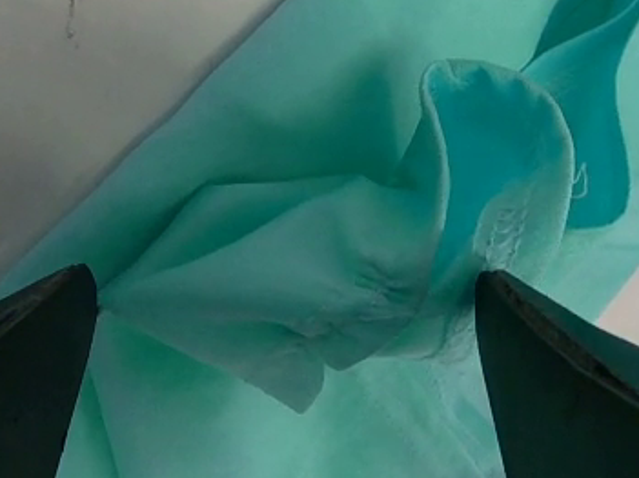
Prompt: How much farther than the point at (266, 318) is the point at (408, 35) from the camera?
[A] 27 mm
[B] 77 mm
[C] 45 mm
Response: C

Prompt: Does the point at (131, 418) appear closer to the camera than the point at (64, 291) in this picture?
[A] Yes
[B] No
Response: B

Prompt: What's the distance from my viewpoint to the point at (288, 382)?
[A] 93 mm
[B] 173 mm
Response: B

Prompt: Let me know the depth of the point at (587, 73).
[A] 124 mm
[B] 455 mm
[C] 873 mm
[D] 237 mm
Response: D

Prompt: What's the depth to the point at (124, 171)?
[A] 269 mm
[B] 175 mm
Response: B

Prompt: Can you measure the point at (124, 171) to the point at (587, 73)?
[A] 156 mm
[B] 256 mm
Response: A

